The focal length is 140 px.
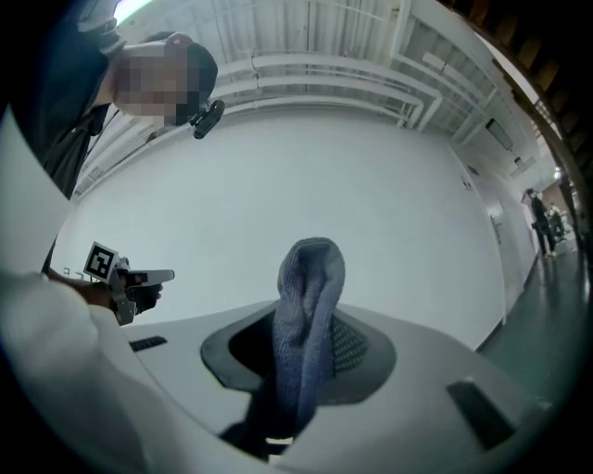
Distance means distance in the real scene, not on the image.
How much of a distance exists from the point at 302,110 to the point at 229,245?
1347 millimetres

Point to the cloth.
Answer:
(309, 319)

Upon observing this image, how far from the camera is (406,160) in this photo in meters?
0.866

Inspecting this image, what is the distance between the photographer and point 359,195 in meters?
0.730

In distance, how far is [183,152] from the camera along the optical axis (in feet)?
2.921

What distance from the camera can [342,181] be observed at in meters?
0.760

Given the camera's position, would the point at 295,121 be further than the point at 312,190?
Yes

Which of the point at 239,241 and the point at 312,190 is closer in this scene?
the point at 239,241

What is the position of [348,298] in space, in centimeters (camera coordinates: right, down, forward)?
(21.4, 28.0, 55.1)

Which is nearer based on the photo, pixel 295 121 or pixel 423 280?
pixel 423 280

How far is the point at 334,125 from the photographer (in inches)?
38.43

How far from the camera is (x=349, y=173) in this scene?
2.572ft

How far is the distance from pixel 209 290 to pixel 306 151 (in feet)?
3.190

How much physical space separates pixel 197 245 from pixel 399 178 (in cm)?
129.4

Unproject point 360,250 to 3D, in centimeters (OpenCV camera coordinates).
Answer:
(29.2, 7.9, 62.5)

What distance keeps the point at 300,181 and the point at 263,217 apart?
289 millimetres

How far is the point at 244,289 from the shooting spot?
55.8cm

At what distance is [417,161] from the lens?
0.876 metres
